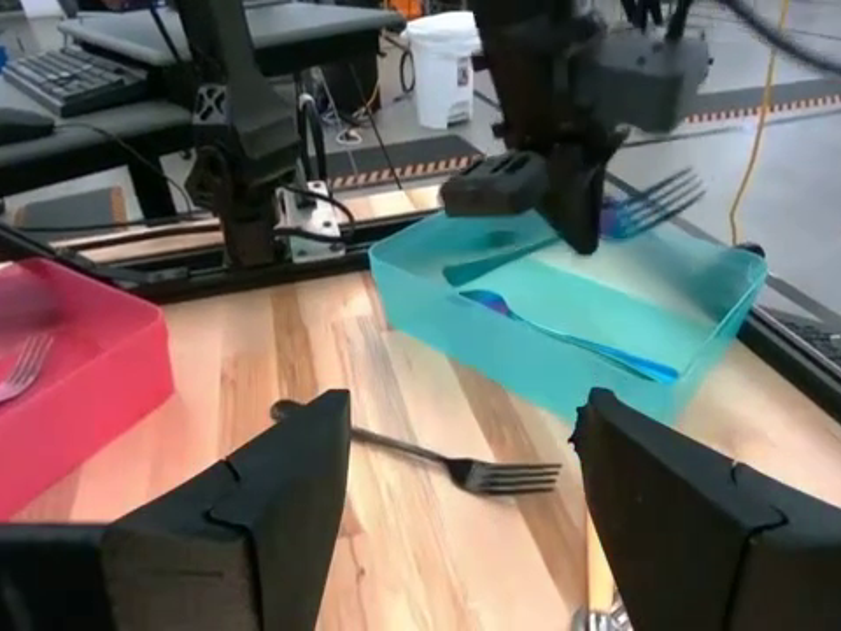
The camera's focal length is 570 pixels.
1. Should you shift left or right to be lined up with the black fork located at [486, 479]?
right
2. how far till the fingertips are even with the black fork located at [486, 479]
19.9 centimetres
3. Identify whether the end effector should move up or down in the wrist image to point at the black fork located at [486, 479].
down
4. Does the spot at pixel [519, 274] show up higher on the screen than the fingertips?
yes
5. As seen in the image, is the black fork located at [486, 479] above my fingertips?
no
